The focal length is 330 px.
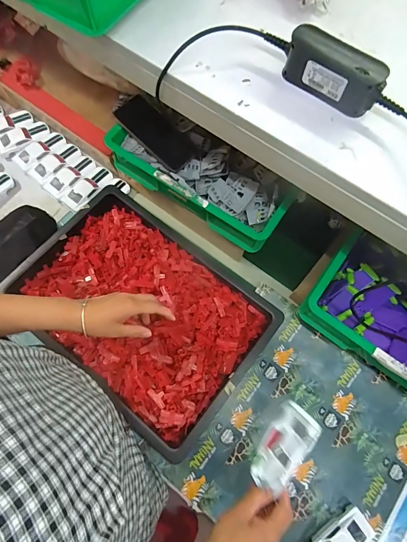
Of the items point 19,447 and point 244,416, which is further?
point 244,416

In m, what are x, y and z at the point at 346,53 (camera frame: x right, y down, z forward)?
(0.163, -0.249, 0.374)

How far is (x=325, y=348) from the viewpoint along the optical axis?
0.668 m

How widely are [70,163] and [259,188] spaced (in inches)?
18.51

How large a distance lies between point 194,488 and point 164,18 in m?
0.773

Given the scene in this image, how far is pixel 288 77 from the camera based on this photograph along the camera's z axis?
1.423 feet

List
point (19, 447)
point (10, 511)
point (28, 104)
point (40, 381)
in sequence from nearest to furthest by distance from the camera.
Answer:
point (10, 511)
point (19, 447)
point (40, 381)
point (28, 104)

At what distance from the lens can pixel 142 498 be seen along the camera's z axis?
0.452 m

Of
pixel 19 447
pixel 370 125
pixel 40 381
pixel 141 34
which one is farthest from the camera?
pixel 141 34

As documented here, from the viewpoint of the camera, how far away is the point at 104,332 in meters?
0.482

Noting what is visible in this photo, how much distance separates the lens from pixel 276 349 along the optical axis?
67.3 centimetres

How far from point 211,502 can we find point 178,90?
676mm

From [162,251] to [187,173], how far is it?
0.533ft

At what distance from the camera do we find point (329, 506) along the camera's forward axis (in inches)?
23.27

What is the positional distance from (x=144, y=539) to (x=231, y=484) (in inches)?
7.48

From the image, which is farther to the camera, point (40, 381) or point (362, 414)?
point (362, 414)

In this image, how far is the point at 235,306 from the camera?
2.076 feet

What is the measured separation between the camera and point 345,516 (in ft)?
1.863

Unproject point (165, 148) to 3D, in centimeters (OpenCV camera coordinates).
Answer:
(-7.7, -24.8, 66.4)

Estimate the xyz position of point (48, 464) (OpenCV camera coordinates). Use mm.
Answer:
(-107, 133, 226)

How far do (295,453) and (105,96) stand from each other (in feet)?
2.710

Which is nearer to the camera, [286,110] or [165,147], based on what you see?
[286,110]

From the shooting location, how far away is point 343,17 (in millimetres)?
487
